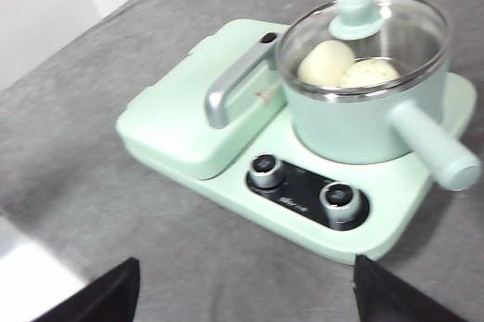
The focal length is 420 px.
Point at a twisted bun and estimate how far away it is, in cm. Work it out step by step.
Location: (369, 71)
Edges: (342, 77), (395, 69)
Span in the image = √((395 − 342)² + (77 − 69)²) = 54 px
Physical span ≈ 5.1 cm
Distance = focal length × physical span ÷ span in the image = 420 × 5.1 ÷ 54 = 39.7 cm
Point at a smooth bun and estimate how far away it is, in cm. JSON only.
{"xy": [326, 62], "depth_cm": 42.5}
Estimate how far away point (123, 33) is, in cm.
88.2
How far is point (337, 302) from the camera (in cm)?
38.0
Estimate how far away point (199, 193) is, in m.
0.474
